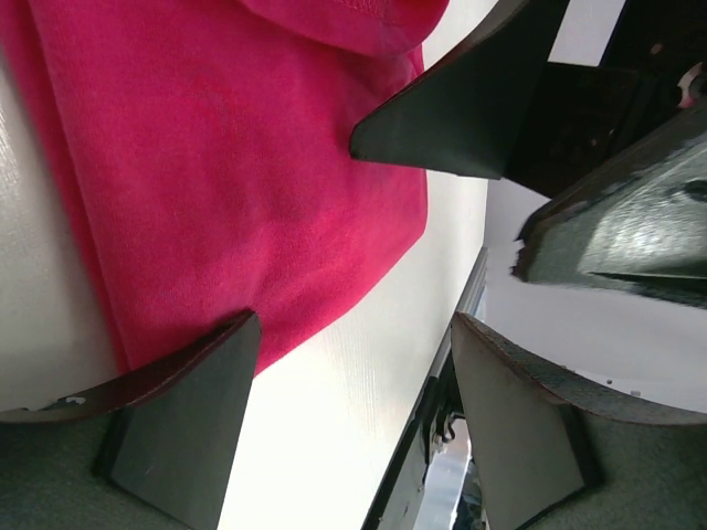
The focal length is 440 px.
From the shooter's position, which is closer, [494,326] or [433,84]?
[433,84]

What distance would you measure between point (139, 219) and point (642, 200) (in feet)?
0.35

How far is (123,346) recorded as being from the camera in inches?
4.12

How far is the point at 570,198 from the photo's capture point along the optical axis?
0.09 metres

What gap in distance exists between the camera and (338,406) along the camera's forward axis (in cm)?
24.0

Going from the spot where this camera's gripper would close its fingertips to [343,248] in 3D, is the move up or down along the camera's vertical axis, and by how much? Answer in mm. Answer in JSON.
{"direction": "up", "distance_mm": 27}

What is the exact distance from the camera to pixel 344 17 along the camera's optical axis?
13.3cm

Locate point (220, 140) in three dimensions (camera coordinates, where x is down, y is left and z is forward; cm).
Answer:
(-3.6, 3.7, 11.7)

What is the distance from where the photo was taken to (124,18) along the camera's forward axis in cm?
8.8

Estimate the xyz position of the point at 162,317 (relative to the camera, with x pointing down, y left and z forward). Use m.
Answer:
(0.011, 0.049, 0.109)

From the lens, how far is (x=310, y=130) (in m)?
0.15

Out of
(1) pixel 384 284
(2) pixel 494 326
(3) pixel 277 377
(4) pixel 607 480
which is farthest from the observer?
(2) pixel 494 326

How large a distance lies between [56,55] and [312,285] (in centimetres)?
10.7

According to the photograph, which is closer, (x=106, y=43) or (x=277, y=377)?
(x=106, y=43)

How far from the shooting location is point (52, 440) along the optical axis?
5.3 cm

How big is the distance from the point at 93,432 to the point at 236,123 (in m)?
0.09

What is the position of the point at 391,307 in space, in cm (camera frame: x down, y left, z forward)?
(2.5, -2.5, 30.4)

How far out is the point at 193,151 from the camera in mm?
110

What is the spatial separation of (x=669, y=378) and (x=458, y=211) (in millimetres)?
603

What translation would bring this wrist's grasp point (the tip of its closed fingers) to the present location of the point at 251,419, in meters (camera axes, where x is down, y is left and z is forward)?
(0.038, 0.038, 0.013)

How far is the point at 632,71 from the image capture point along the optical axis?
150 mm

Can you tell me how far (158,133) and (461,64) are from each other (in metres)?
0.11

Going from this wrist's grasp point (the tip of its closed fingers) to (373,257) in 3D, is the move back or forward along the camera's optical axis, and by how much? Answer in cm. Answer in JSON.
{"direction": "forward", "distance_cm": 6.5}

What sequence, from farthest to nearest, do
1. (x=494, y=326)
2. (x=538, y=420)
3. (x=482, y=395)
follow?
(x=494, y=326)
(x=482, y=395)
(x=538, y=420)

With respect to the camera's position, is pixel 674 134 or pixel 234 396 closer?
pixel 674 134

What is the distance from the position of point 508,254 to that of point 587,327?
0.20 m

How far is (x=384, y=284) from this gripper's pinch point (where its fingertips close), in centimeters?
13.5
